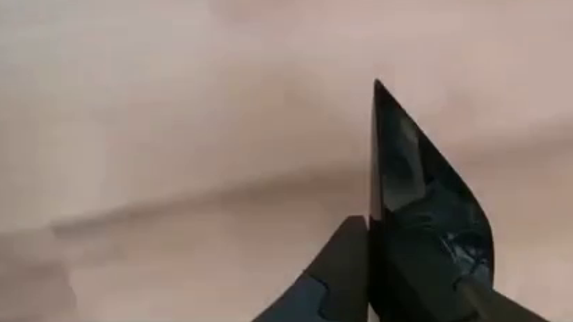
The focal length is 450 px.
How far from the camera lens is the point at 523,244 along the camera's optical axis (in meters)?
0.153

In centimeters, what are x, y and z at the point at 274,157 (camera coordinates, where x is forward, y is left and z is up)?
(14.3, 0.3, 0.1)

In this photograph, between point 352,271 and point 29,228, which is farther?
point 29,228

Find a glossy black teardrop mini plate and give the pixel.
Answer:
(419, 186)

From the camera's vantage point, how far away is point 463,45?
14.1cm

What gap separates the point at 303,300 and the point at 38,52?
0.112 m

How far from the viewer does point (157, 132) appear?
14.0cm

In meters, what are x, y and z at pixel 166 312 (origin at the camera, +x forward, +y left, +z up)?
(0.149, 0.038, -0.049)

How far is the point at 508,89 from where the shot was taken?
14.4 cm

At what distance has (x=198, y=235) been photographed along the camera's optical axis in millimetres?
145

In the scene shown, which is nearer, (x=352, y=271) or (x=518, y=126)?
(x=352, y=271)

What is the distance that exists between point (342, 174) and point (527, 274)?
79 millimetres

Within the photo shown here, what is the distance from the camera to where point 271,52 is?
13.8cm

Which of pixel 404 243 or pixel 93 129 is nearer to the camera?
pixel 404 243

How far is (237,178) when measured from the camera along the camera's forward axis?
14.3 cm

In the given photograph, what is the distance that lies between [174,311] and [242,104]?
0.070m

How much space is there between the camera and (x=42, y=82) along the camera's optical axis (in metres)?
0.136
